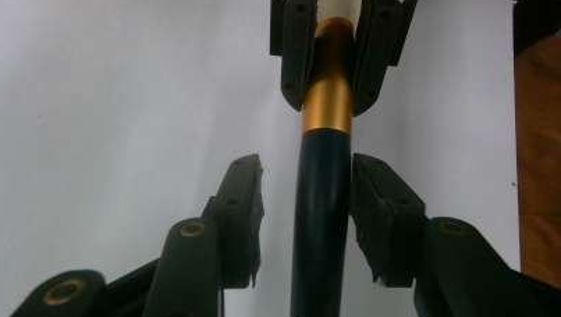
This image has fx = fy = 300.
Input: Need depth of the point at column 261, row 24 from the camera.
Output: 7.6 in
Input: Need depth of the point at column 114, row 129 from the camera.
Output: 6.4 in
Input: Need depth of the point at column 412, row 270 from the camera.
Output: 2.8 in
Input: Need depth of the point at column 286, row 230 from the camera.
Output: 6.1 in
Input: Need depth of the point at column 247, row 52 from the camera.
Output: 7.3 in
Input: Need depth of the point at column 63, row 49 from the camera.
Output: 6.8 in
